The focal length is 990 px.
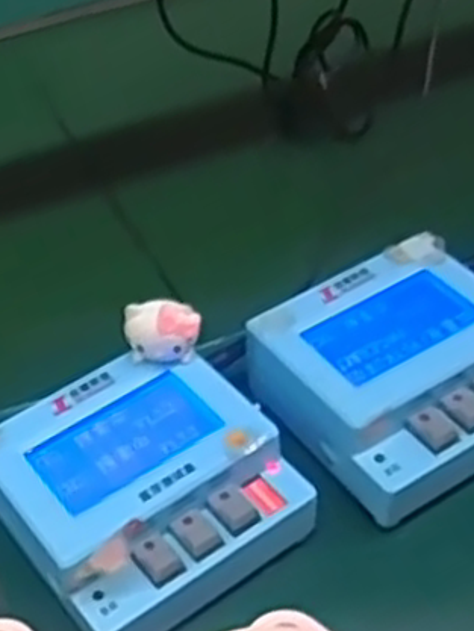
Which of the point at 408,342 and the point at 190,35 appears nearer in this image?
the point at 408,342

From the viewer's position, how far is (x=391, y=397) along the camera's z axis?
399mm

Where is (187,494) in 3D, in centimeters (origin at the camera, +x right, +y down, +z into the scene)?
(-1.9, 6.7, 37.1)

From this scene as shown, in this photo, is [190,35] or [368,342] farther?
[190,35]

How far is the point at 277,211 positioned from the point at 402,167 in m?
0.08

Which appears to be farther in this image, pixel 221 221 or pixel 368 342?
pixel 221 221

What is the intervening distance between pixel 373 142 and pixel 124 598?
377 mm

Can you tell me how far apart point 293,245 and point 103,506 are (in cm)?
29.8

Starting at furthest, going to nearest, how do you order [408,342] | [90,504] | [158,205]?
1. [158,205]
2. [408,342]
3. [90,504]

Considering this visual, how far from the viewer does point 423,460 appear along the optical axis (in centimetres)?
39.4

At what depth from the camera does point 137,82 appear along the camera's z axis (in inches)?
26.31

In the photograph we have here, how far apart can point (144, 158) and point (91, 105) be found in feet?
0.27

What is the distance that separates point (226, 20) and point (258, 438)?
372 mm

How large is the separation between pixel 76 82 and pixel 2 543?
0.38m

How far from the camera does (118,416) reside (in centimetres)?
40.0

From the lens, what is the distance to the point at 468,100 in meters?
0.63

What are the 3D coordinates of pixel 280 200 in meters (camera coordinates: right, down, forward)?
(0.028, -0.073, 0.635)

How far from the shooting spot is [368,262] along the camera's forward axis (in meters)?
0.46

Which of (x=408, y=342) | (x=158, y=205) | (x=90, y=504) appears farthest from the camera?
(x=158, y=205)

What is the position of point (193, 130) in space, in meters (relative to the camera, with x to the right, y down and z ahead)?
(-0.029, -0.119, 0.638)

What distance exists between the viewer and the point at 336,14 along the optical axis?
2.092ft

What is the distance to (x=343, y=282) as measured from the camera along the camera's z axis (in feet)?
1.47

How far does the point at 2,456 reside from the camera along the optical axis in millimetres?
382
